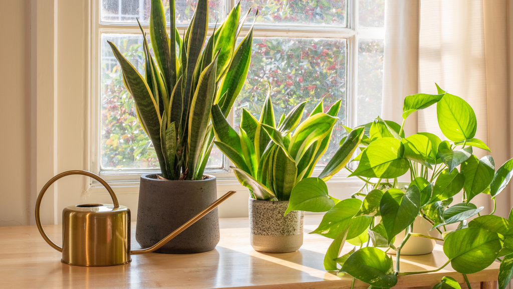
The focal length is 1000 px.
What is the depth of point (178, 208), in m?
1.804
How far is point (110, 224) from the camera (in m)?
1.723
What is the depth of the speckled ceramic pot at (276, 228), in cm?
181.1
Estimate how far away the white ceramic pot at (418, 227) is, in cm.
182.3
